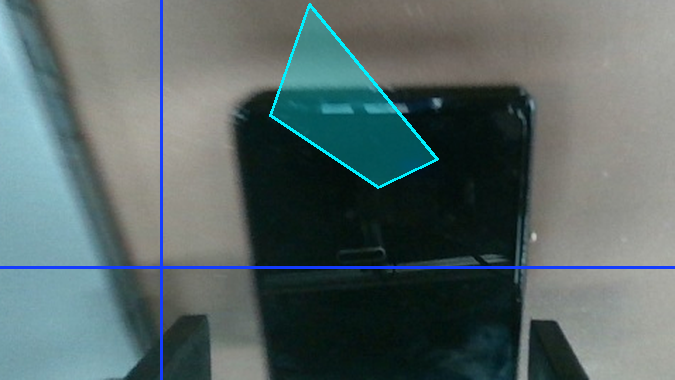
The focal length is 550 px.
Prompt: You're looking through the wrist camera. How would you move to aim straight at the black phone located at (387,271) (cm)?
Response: 0.5 cm to the right and 2.8 cm up should do it.

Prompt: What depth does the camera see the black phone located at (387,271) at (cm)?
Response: Estimated at 13.7 cm.

